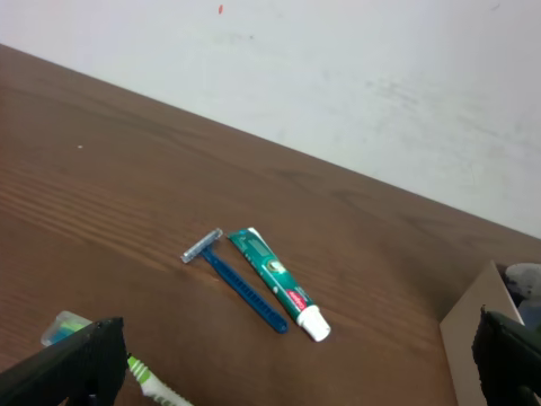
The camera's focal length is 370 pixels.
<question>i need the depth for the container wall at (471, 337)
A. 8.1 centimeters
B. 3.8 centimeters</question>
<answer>A. 8.1 centimeters</answer>
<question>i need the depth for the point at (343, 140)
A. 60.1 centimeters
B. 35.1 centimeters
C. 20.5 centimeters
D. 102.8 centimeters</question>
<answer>A. 60.1 centimeters</answer>
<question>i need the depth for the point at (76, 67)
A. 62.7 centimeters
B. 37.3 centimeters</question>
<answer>A. 62.7 centimeters</answer>
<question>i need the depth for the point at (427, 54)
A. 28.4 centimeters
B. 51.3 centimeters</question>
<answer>B. 51.3 centimeters</answer>
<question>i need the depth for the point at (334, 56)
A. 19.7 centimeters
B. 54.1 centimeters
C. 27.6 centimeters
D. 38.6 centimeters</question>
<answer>B. 54.1 centimeters</answer>
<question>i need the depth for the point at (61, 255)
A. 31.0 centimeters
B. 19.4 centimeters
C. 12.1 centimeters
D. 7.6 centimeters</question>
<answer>A. 31.0 centimeters</answer>
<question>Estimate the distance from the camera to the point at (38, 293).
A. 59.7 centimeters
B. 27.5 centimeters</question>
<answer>B. 27.5 centimeters</answer>
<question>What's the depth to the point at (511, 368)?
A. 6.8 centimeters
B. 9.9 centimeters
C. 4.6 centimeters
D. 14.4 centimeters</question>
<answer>A. 6.8 centimeters</answer>
